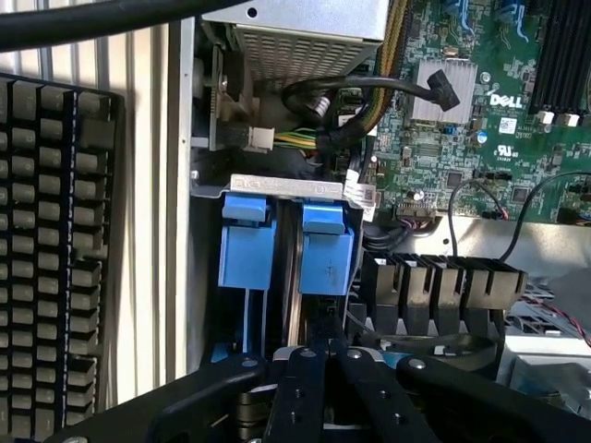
Question: Let me know the depth of pixel (437,302). Answer in inches. Use a full sentence.
Answer: From the lens, pixel (437,302) is about 9.1 inches away.

Question: Depth check: which is nearer the camera, pixel (61,76) or pixel (285,243)? Use a full sentence.
Answer: The nearer to the camera, of pixel (61,76) and pixel (285,243), is pixel (285,243).

Question: Could you estimate how far pixel (283,397) is from the camera? Answer in inches. Use a full sentence.
Answer: The range from the camera to pixel (283,397) is 3.3 inches.

